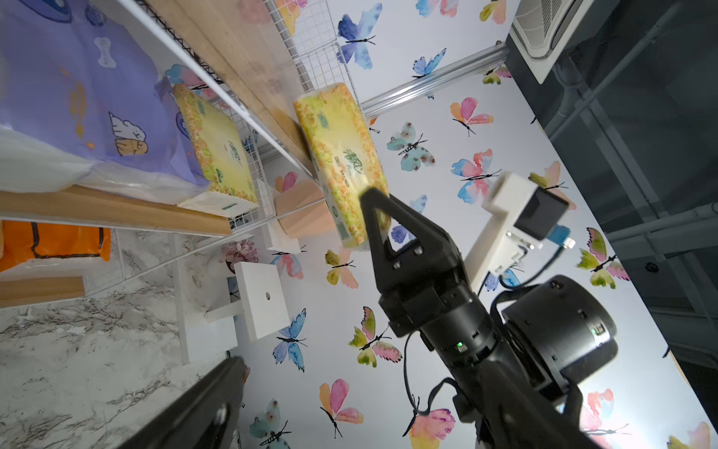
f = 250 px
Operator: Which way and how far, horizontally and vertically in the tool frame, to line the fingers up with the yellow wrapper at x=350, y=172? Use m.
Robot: 0.010 metres left and 0.035 metres up.
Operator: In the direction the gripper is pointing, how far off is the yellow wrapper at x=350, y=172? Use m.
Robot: 0.137 metres.
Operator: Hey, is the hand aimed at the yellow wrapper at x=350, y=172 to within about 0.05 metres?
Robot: Yes.
